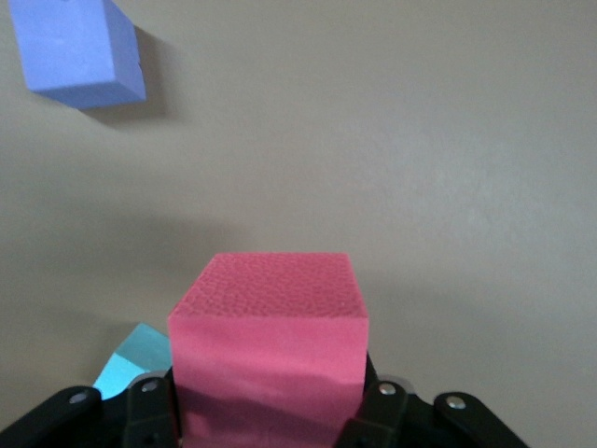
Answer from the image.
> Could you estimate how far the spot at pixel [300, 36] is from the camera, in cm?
30.0 cm
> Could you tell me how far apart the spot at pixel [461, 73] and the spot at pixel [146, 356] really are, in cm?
35.5 cm
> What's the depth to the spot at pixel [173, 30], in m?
0.293 m
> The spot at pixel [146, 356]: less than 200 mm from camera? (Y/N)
N
